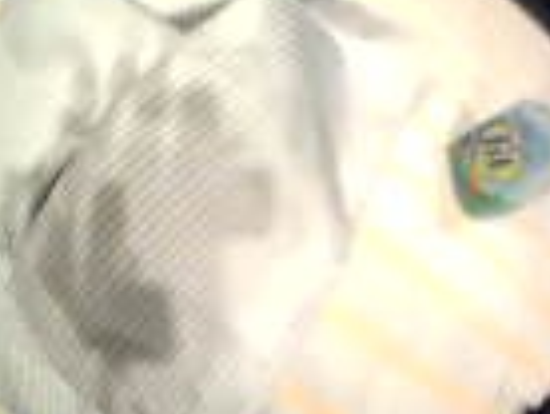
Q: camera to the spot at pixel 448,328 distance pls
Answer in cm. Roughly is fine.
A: 24 cm
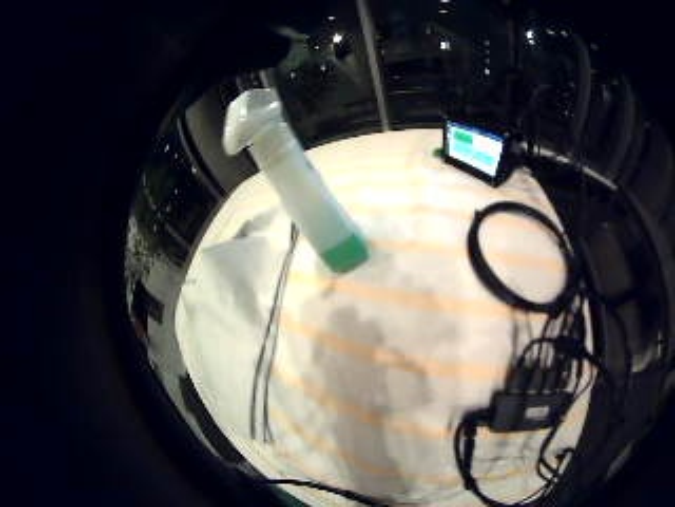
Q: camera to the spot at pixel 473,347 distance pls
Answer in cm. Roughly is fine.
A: 16 cm
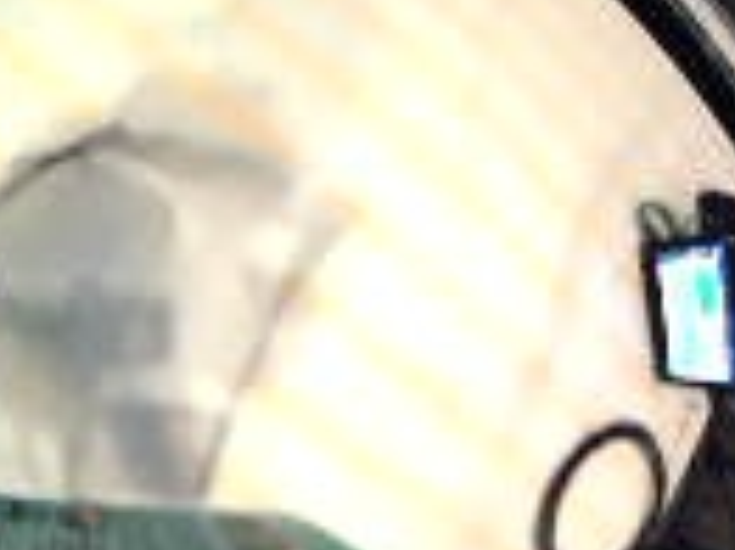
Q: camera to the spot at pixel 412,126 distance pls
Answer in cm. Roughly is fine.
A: 30 cm
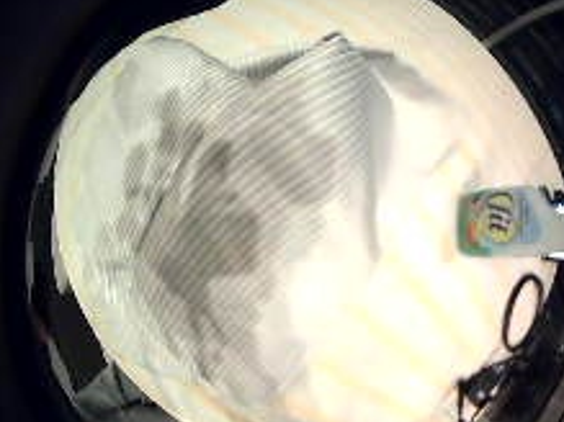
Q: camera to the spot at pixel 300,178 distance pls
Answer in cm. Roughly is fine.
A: 20 cm
